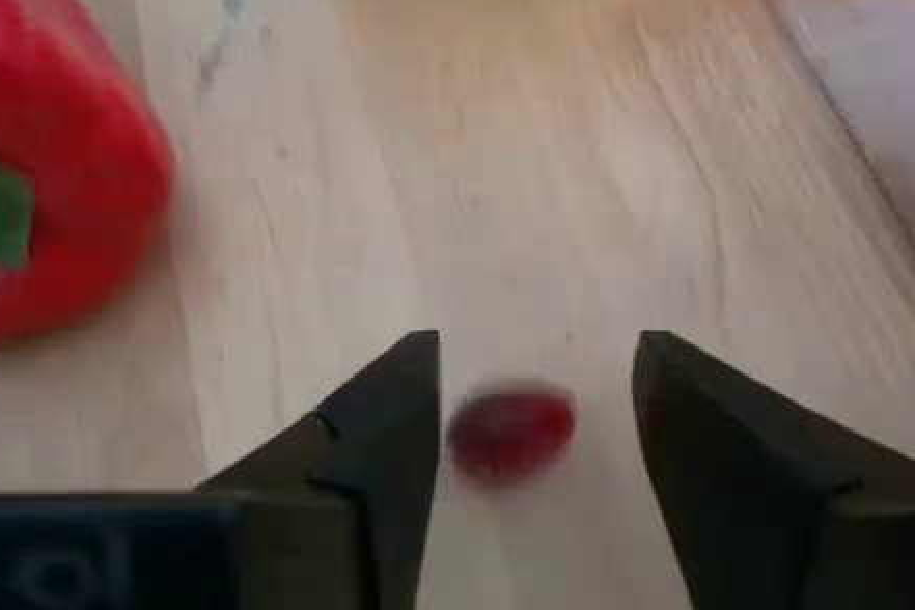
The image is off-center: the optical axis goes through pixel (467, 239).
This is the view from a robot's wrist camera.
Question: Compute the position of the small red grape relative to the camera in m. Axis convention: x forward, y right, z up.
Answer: (0.119, 0.007, -0.034)

